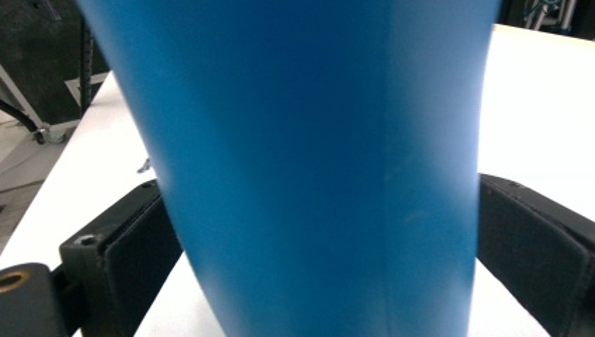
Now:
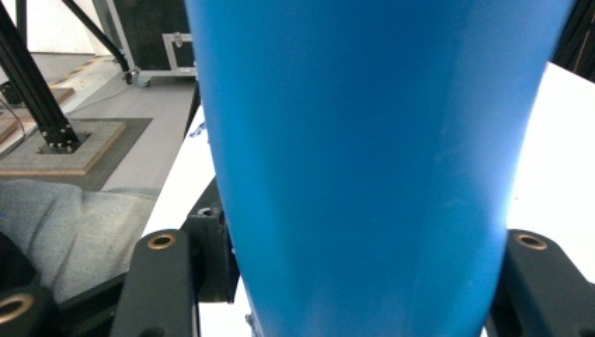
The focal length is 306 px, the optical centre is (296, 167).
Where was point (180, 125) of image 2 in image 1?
hidden
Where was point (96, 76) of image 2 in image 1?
[0, 145]
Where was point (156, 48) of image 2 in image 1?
[62, 98]
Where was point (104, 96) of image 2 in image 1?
[14, 163]
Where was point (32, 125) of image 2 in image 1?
out of view
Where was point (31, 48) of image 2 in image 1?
out of view
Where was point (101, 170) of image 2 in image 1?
hidden
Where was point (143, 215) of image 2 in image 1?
hidden
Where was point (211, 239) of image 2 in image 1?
on the gripper
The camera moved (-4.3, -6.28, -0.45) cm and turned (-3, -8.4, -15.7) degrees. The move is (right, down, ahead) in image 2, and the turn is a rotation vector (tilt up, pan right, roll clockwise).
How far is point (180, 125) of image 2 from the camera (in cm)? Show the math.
Same point in image 1: hidden, so can't triangulate
Depth ≈ 164.7 cm
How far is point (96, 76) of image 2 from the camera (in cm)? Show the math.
Same point in image 1: (0, 145)
Lens distortion: small
Corrected for the turn = (0, 145) rotated by (3, 8.4, 15.7) degrees = (90, 67)
Shift in y = 67 - 76 = -9 px, too small to triangulate
Depth ≈ 220.9 cm
